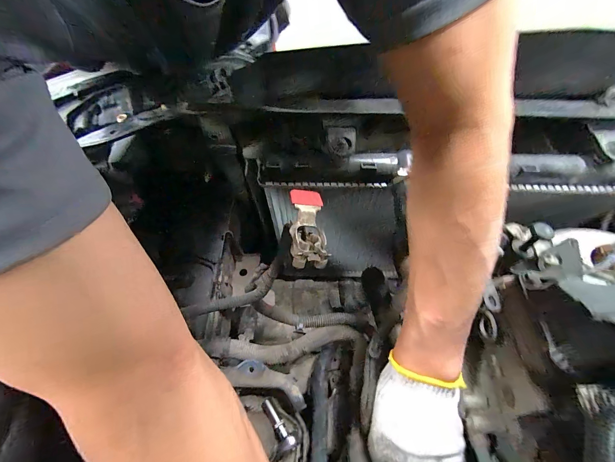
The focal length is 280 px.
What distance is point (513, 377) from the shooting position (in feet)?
0.92

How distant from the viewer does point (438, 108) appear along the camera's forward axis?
22.1 cm

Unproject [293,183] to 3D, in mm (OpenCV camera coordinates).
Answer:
(-20, -68, 404)

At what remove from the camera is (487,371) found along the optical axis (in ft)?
1.06

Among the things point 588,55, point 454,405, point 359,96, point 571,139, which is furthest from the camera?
point 588,55

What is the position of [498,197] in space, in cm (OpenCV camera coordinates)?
(15.6, -2.8, 23.2)

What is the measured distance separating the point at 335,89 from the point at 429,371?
1.142 ft

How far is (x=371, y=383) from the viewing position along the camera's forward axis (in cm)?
33.1

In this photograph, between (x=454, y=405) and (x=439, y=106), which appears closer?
(x=439, y=106)

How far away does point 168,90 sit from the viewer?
395 millimetres

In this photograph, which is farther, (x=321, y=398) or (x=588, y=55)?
(x=588, y=55)

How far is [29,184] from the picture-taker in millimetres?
119

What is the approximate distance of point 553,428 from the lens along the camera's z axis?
0.23m

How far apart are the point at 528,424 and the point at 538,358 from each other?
0.06m

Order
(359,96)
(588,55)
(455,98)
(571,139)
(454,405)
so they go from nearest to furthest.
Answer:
(455,98) → (454,405) → (359,96) → (571,139) → (588,55)

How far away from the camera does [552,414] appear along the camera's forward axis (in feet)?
0.76

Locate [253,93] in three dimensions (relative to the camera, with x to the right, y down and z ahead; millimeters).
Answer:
(-76, -192, 398)

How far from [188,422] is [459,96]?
0.970 feet

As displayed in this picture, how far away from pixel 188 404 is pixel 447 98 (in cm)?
28.7

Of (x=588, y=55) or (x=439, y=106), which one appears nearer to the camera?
(x=439, y=106)

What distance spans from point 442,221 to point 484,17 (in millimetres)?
142

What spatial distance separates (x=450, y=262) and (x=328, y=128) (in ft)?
0.80

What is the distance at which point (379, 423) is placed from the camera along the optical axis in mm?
307
